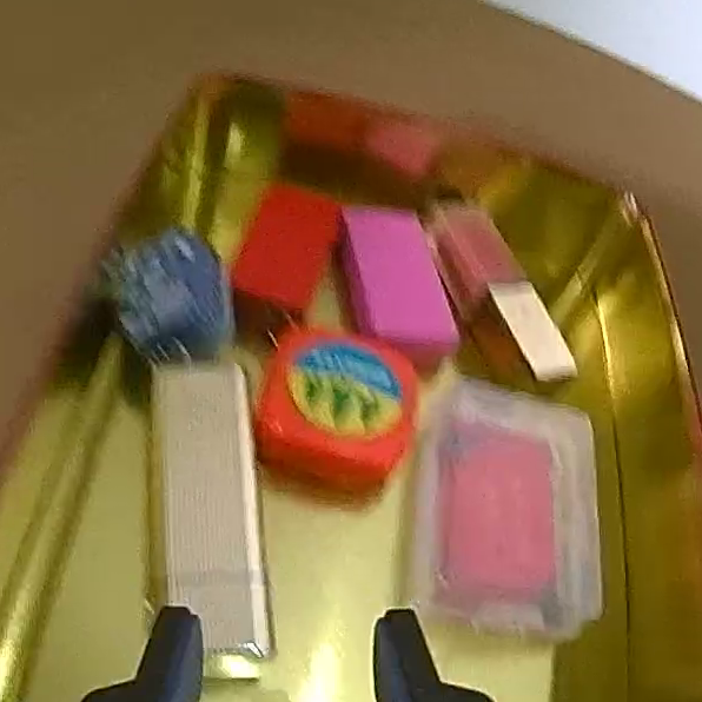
Operator: If the round red tape measure and the blue patterned block located at (169,293) were packed in a box in reverse order from how the photo shows them, which side would the round red tape measure be on, left or right?
Robot: Left.
Operator: Which side of the frame, right or left, would you cut away to lose the pink lipstick-like tube while keeping the round red tape measure?
Robot: Right.
Operator: Which side of the blue patterned block located at (169,293) is the inner side, facing the pink insert, in the image, right or left?
Robot: Right.
Operator: Rotating the picture 90 degrees counterclockwise, which would sit farther right, the pink insert or the blue patterned block located at (169,293)?
Robot: The pink insert.
